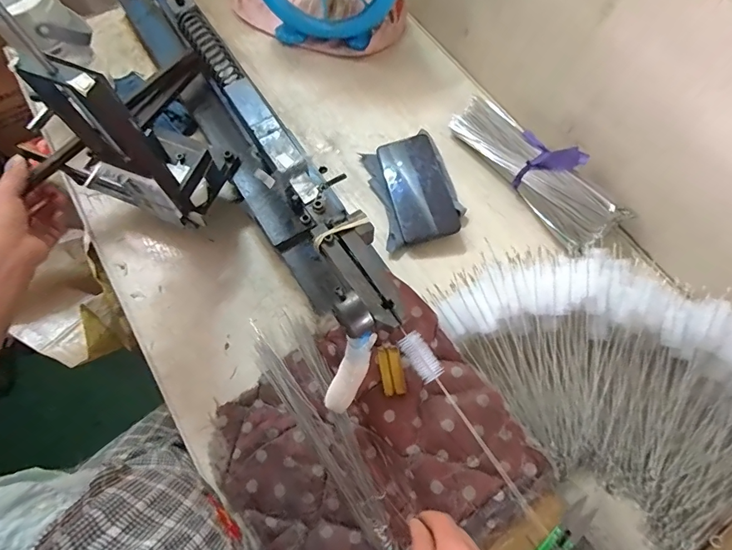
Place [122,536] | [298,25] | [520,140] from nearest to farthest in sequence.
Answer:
[122,536], [520,140], [298,25]

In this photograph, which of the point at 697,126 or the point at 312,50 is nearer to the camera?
the point at 697,126

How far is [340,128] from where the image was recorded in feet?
2.03

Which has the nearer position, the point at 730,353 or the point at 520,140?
the point at 730,353

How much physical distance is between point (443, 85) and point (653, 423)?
1.794 feet

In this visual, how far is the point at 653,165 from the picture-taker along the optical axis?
1.569 feet

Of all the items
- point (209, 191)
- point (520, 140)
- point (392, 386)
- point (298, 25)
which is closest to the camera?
point (392, 386)

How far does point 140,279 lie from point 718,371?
68.7 cm

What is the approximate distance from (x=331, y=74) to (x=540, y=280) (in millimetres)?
464

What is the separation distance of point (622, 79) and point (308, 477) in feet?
1.84

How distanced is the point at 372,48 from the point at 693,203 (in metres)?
0.51

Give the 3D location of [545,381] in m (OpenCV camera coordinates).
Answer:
(0.196, 0.116, 0.444)

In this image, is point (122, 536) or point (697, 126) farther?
point (697, 126)

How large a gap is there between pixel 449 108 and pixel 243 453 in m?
0.56

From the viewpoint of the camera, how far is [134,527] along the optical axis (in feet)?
0.82

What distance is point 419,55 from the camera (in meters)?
0.67

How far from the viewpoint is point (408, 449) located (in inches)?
15.97

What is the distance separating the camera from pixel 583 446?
1.452ft

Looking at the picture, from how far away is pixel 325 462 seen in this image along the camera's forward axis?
1.421ft

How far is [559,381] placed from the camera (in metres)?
0.44

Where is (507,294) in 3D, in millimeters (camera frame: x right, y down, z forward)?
(152, 21, 438)

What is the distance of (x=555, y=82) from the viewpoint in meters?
0.54

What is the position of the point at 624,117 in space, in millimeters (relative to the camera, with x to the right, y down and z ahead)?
(306, -186, 482)
